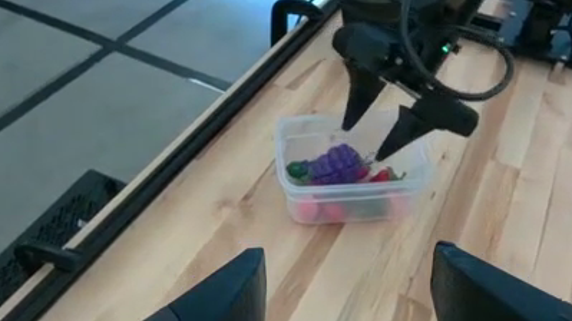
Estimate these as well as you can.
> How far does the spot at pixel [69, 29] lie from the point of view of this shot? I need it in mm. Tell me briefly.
The depth of the spot at pixel [69, 29] is 2473 millimetres.
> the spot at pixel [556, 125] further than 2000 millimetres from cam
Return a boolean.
false
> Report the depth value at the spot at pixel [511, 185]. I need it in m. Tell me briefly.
The z-distance from the camera to the spot at pixel [511, 185] is 0.617 metres.
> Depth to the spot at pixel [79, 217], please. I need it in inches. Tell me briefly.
The depth of the spot at pixel [79, 217] is 34.5 inches.
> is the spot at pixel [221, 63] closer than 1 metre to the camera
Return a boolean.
false
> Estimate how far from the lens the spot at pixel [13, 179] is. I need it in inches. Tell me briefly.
The range from the camera to the spot at pixel [13, 179] is 67.5 inches.
